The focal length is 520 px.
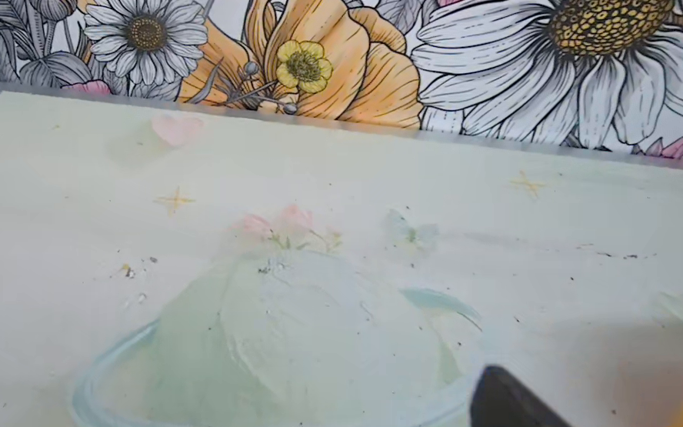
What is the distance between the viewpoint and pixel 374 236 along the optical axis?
456 mm

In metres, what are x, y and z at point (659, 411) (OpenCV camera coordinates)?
(0.189, 0.108, 0.405)

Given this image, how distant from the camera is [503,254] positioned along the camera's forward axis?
47.8cm

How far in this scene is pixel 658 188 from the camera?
0.596m

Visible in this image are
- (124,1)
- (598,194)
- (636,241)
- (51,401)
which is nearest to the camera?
(51,401)

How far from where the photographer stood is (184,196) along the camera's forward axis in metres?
0.437

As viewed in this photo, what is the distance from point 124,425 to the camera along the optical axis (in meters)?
0.301

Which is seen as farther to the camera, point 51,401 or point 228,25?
point 228,25

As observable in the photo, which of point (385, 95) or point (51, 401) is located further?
point (385, 95)

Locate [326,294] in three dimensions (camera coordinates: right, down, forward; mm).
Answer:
(-15, 52, 404)

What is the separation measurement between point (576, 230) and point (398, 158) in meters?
0.158

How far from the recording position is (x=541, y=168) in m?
0.579

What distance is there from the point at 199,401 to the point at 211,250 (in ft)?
0.369

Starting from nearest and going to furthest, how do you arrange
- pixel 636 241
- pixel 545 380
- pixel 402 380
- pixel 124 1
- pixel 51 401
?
1. pixel 51 401
2. pixel 402 380
3. pixel 545 380
4. pixel 124 1
5. pixel 636 241

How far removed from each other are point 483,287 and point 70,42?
17.65 inches

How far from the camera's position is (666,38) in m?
0.571

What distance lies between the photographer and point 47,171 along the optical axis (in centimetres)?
41.7

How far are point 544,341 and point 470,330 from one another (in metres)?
0.051

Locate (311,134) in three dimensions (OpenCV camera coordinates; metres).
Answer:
(-0.033, -0.078, 0.535)

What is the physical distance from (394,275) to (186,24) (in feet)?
0.992

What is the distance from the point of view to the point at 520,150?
620mm

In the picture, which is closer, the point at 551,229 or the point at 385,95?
the point at 551,229

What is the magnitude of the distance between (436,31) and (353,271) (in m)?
0.255
